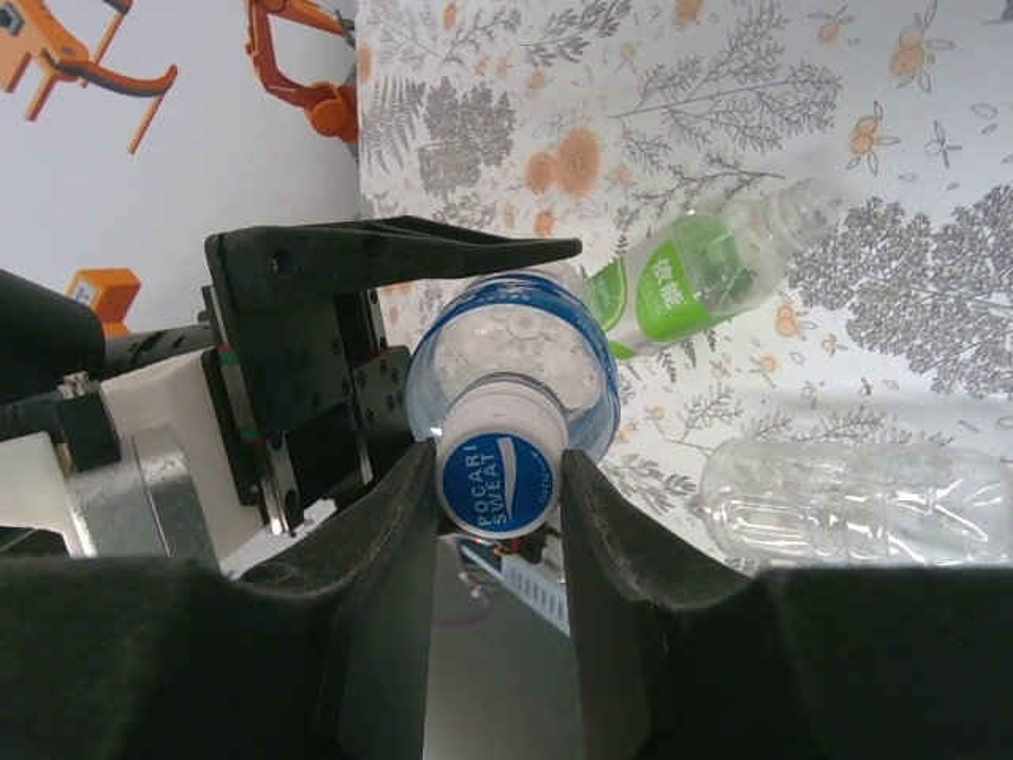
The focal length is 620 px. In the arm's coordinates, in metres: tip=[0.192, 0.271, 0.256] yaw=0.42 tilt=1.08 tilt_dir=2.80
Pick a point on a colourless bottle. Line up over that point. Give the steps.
Colourless bottle: at (863, 499)
Where the gripper would land: (922, 358)
Offset right in the picture ≈ -0.018 m
Offset up in the picture ≈ -0.076 m
Picture right, in the arm's axes = (cos(yaw), sin(yaw)) = (cos(0.42), sin(0.42)) = (0.913, 0.408)
Picture up, in the arm's axes = (-sin(yaw), cos(yaw)) = (-0.408, 0.913)
Move = offset right × picture right + offset up × picture up = -0.018 × (0.913, 0.408) + (-0.076) × (-0.408, 0.913) = (0.015, -0.077) m
Target = tip + move = (0.192, 0.271) + (0.015, -0.077) = (0.207, 0.194) m
Length of the move = √(0.015² + (-0.077)²) = 0.078 m
Lined up before the move (within 0.02 m)? 0.078 ≥ 0.02, so no
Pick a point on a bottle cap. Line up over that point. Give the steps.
Bottle cap: at (499, 488)
Where the gripper would land: (922, 358)
Offset right in the picture ≈ 0.010 m (as if seen from straight overhead; perspective puts the point's pixel left of the landing spot)
Offset up in the picture ≈ -0.003 m
Picture right, in the arm's axes = (cos(yaw), sin(yaw)) = (cos(0.42), sin(0.42)) = (0.913, 0.408)
Picture up, in the arm's axes = (-sin(yaw), cos(yaw)) = (-0.408, 0.913)
Move = offset right × picture right + offset up × picture up = 0.010 × (0.913, 0.408) + (-0.003) × (-0.408, 0.913) = (0.010, 0.001) m
Target = tip + move = (0.192, 0.271) + (0.010, 0.001) = (0.202, 0.272) m
Length of the move = √(0.010² + 0.001²) = 0.010 m
Lined up before the move (within 0.02 m)? 0.010 < 0.02, so yes
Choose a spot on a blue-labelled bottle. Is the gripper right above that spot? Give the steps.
Blue-labelled bottle: at (515, 357)
Where the gripper would land: (922, 358)
Offset right in the picture ≈ -0.016 m
Offset up in the picture ≈ 0.020 m
Picture right, in the arm's axes = (cos(yaw), sin(yaw)) = (cos(0.42), sin(0.42)) = (0.913, 0.408)
Picture up, in the arm's axes = (-sin(yaw), cos(yaw)) = (-0.408, 0.913)
Move = offset right × picture right + offset up × picture up = -0.016 × (0.913, 0.408) + 0.020 × (-0.408, 0.913) = (-0.023, 0.012) m
Target = tip + move = (0.192, 0.271) + (-0.023, 0.012) = (0.169, 0.283) m
Length of the move = √((-0.023)² + 0.012²) = 0.026 m
Lined up (within 0.02 m)? 0.026 ≥ 0.02, so no
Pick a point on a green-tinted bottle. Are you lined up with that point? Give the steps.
Green-tinted bottle: at (697, 277)
Where the gripper would land: (922, 358)
Offset right in the picture ≈ -0.086 m
Offset up in the picture ≈ 0.034 m
Picture right, in the arm's axes = (cos(yaw), sin(yaw)) = (cos(0.42), sin(0.42)) = (0.913, 0.408)
Picture up, in the arm's axes = (-sin(yaw), cos(yaw)) = (-0.408, 0.913)
Move = offset right × picture right + offset up × picture up = -0.086 × (0.913, 0.408) + 0.034 × (-0.408, 0.913) = (-0.092, -0.004) m
Target = tip + move = (0.192, 0.271) + (-0.092, -0.004) = (0.100, 0.267) m
Length of the move = √((-0.092)² + (-0.004)²) = 0.092 m
Lined up (within 0.02 m)? 0.092 ≥ 0.02, so no
